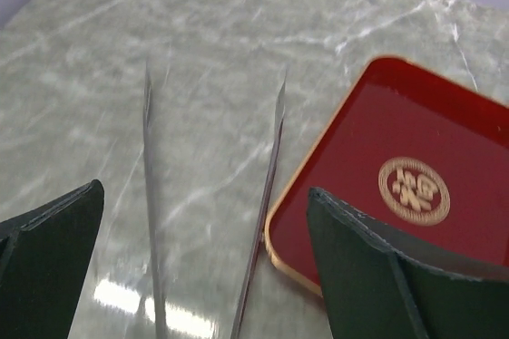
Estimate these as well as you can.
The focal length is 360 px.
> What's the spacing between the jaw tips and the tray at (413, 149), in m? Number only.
0.225
